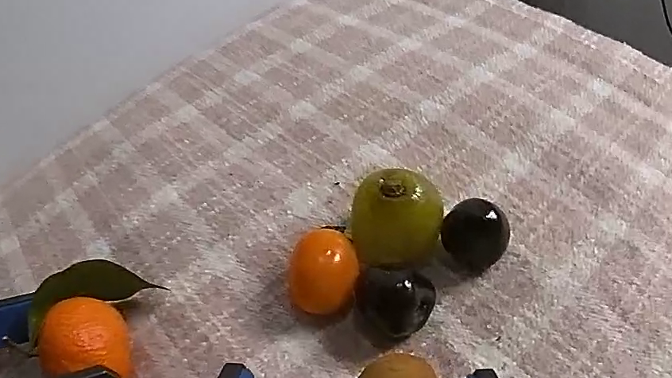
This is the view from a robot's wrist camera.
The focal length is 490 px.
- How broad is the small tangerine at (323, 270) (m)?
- Around 0.023 meters.
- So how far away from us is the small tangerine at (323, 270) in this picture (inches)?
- Around 6.2 inches.
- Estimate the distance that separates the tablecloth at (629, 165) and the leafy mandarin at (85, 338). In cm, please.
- Around 22.1 centimeters.
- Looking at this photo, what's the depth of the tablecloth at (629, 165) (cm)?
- Around 18.6 centimeters.
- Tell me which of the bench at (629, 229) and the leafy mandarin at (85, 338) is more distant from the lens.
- The bench.
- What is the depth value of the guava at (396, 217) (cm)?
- Around 15.9 centimeters.
